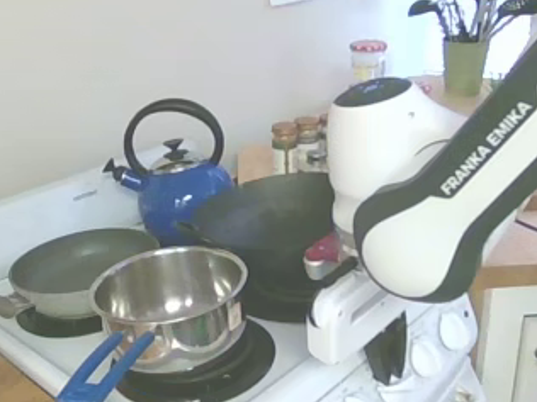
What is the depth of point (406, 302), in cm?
69.7
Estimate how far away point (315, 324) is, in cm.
63.7
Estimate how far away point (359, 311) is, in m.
0.646
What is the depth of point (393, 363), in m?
0.731
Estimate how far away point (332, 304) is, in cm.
61.9
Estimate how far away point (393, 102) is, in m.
0.554
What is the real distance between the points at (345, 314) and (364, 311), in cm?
3.2
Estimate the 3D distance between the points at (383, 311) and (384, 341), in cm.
5.2
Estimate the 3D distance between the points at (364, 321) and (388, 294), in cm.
3.9
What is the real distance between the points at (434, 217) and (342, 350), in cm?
22.6
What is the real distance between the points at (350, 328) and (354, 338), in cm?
1.5
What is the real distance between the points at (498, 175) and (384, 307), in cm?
27.6
